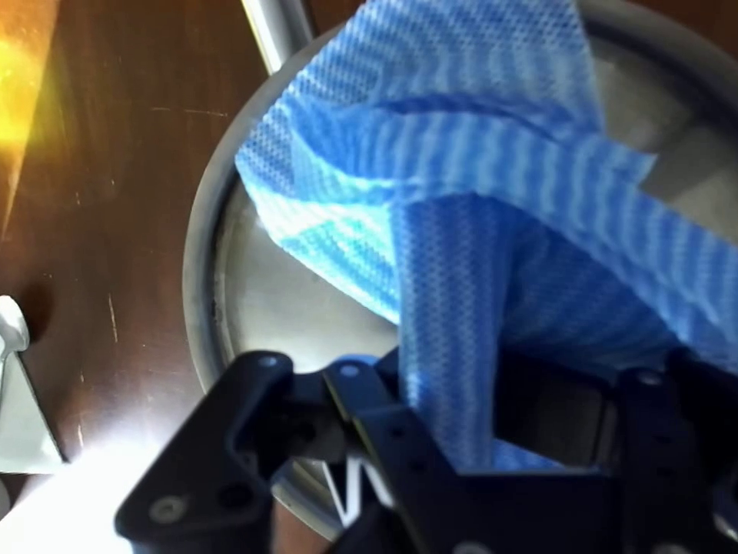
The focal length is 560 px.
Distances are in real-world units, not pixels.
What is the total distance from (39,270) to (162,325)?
0.344ft

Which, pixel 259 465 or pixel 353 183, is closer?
pixel 259 465

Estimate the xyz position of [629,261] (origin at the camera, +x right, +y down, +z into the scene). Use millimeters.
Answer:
(55, -3, 123)

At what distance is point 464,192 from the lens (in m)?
0.118

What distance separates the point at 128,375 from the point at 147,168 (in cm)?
15.8

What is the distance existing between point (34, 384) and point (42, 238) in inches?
5.17

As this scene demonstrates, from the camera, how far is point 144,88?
32.9 cm

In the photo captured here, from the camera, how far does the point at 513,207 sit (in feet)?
0.411

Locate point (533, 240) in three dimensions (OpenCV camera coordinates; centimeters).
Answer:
(3.7, -0.8, 13.1)

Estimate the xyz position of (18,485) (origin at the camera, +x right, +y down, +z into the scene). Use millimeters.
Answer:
(-316, 188, 489)

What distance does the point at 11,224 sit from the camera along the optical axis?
390mm

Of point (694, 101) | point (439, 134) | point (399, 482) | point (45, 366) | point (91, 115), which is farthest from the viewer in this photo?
point (45, 366)

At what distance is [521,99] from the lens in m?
0.129

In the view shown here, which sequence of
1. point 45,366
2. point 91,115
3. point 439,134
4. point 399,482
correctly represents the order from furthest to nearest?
point 45,366
point 91,115
point 439,134
point 399,482

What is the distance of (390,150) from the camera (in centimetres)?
12.2

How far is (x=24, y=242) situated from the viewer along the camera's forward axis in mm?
394

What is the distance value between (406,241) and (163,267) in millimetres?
287

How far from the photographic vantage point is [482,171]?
11.7 cm

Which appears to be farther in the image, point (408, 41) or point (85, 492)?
point (85, 492)

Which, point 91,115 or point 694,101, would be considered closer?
point 694,101

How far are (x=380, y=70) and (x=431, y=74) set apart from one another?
1.2cm

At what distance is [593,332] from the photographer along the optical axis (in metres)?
0.136

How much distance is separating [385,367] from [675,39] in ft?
0.367
